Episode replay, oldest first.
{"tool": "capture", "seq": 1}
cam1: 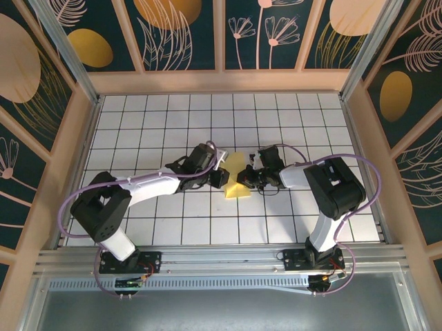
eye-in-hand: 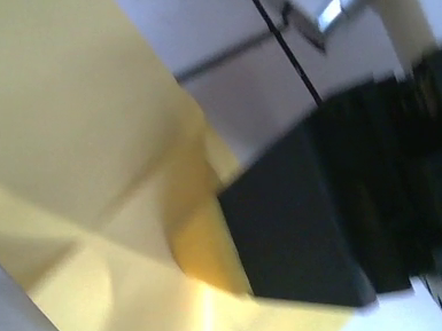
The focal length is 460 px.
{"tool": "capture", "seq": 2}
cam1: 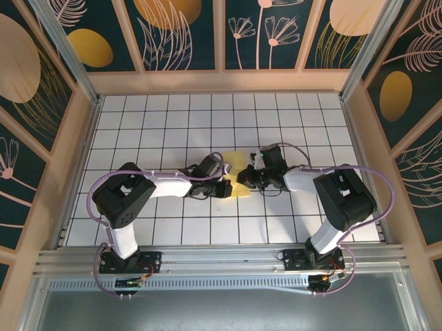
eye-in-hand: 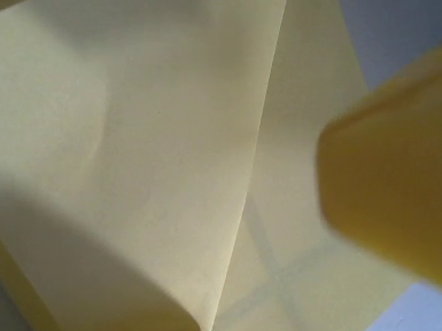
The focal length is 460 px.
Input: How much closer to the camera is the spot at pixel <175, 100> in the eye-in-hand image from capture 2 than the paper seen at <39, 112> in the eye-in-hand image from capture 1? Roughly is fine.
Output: 3 inches
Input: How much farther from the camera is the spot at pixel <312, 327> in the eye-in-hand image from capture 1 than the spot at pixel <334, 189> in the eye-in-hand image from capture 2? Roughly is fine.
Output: 5 inches
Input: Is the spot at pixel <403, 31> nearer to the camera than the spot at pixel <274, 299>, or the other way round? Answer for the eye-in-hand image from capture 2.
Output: the spot at pixel <274, 299>
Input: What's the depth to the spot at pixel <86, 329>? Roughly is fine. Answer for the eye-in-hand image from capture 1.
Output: approx. 6 inches
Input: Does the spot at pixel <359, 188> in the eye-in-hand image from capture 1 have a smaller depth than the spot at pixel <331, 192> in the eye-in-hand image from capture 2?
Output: nope
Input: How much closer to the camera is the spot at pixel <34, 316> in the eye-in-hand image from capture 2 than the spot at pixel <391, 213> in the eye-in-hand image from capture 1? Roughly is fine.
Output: 2 inches
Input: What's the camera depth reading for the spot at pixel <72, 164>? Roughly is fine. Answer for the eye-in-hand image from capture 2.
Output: approx. 3 inches
